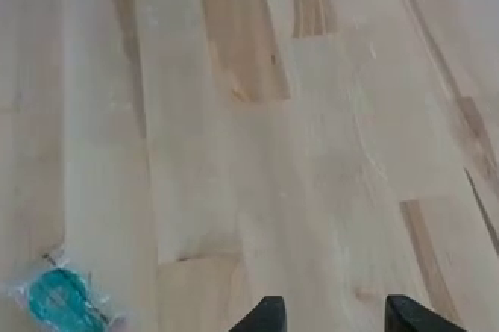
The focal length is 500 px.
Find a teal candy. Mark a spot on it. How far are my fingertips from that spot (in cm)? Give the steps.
Where the fingertips would meet: at (349, 322), depth ≈ 10.9 cm
Teal candy: at (58, 296), depth ≈ 22.9 cm
Forward = object depth - fingertip depth = 22.9 - 10.9 = 12.0 cm
Right of the fingertips ≈ -12.4 cm
Down from the fingertips ≈ 0.8 cm
Total distance = √(forward² + right² + down²) = √(12.0² + (-12.4)² + 0.8²) = 17.3 cm
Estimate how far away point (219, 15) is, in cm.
32.6
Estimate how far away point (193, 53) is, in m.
0.31
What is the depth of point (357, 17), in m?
0.33
